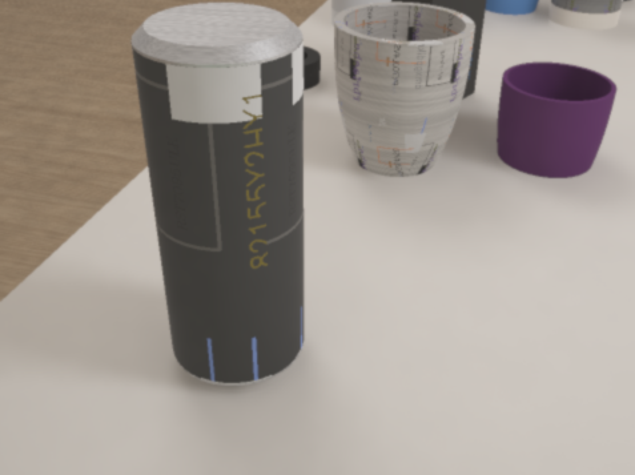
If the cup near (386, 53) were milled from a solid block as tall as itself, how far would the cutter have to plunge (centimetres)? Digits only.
8.1

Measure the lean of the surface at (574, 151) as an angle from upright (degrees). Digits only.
5

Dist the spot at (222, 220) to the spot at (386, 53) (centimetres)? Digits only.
17.3

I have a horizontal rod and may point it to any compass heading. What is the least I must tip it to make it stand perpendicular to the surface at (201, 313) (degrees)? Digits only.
0

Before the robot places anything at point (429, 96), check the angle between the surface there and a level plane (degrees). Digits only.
85

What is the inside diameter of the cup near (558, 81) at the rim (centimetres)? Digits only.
6.0

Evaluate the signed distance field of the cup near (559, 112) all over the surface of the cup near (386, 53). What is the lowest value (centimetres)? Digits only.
2.4

